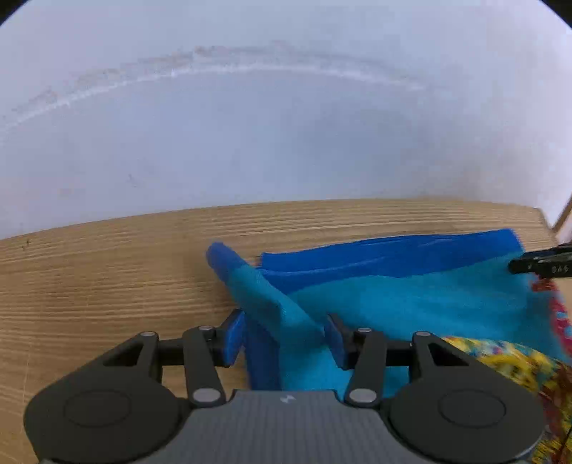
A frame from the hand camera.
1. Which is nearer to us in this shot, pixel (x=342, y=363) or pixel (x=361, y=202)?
Should be pixel (x=342, y=363).
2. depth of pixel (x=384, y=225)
29.2 cm from the camera.
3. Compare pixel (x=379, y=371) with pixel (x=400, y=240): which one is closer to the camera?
Closer: pixel (x=379, y=371)
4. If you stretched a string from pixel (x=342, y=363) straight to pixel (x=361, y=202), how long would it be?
Around 25.7 cm, point to point.
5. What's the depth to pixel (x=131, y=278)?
About 21.3 cm.
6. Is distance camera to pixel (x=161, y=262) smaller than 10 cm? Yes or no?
no
